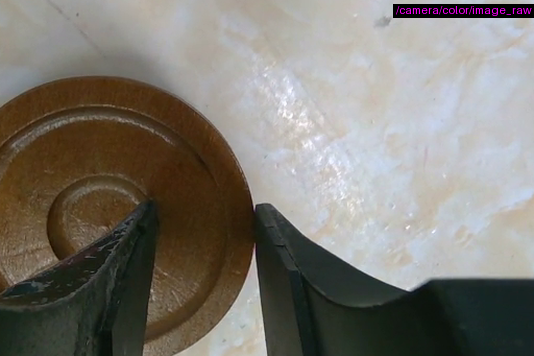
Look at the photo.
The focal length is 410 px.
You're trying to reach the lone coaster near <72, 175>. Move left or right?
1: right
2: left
2: left
